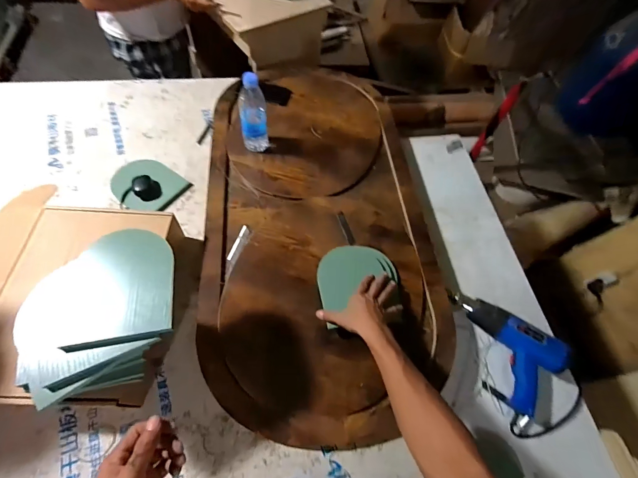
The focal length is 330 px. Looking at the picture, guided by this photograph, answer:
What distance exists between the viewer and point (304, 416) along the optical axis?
627mm

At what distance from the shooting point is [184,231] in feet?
2.743

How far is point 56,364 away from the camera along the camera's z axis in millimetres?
446

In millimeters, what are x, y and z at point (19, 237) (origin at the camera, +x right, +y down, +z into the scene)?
(-618, -2, 680)

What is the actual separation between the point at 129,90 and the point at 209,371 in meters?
0.916

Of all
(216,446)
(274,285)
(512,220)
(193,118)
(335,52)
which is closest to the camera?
(216,446)

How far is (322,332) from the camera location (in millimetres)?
702

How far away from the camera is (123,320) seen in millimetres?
478

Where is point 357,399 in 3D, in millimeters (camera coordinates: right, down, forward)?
(74, 314, 644)

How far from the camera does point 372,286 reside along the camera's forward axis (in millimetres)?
698

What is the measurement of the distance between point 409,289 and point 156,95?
3.231 ft

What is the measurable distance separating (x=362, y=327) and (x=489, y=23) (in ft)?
7.344

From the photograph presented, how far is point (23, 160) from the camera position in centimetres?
89.9

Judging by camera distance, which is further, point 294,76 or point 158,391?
point 294,76

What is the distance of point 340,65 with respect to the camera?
100.77 inches

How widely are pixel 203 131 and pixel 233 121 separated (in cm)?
9.9

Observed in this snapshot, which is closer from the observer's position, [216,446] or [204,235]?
[216,446]

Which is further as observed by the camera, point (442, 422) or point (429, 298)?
point (429, 298)

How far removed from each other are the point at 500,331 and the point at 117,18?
4.805ft

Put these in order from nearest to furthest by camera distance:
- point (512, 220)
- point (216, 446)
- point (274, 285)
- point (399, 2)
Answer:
point (216, 446) → point (274, 285) → point (512, 220) → point (399, 2)

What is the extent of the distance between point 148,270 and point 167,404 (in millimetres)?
305

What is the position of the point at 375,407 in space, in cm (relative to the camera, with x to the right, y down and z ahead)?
(11.0, 32.8, 64.0)

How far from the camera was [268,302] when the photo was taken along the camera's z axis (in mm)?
731
